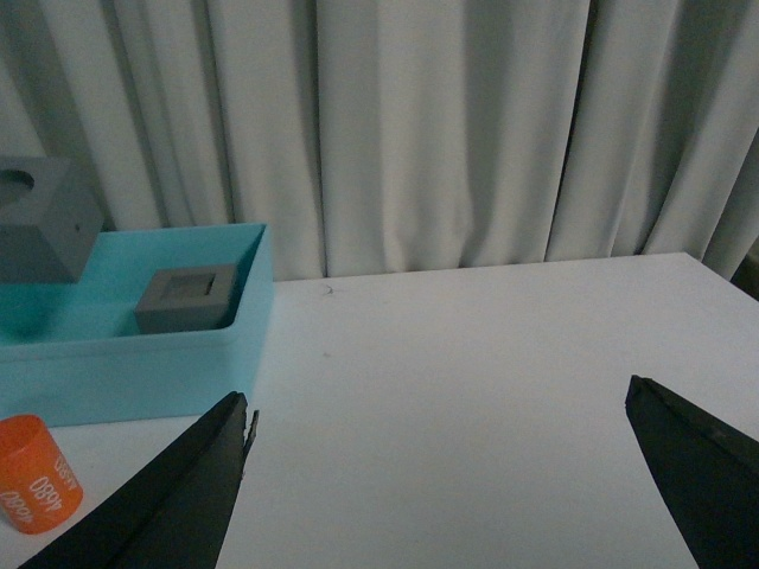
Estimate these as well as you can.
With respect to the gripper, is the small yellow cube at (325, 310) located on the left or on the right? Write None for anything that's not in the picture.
None
What's the along-axis gap between the gripper tips and the orange cylinder? Roughly is fine. Write None for anything that's not in the picture.
15 cm
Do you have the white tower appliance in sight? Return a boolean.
false
